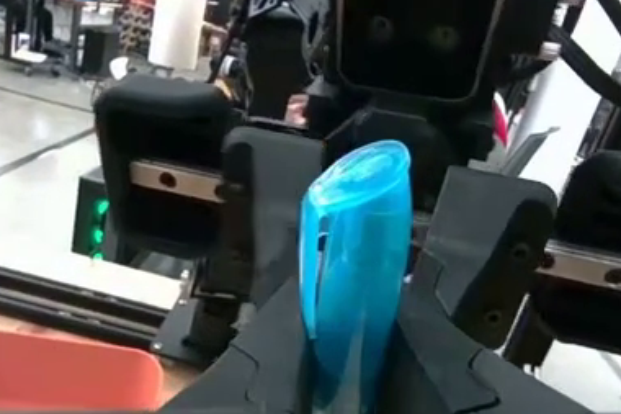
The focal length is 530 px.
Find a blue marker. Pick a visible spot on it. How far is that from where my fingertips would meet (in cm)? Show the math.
Where the fingertips would meet: at (348, 308), depth ≈ 11.0 cm
Blue marker: at (358, 195), depth ≈ 6.9 cm
Forward = object depth − fingertip depth = 6.9 − 11.0 = -4.1 cm
Right of the fingertips ≈ -0.2 cm
Down from the fingertips ≈ -2.2 cm
Straight-line distance = √(forward² + right² + down²) = √((-4.1)² + (-0.2)² + (-2.2)²) = 4.7 cm
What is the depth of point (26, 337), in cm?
49.4
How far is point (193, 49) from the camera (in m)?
1.780
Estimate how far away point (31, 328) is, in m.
0.623
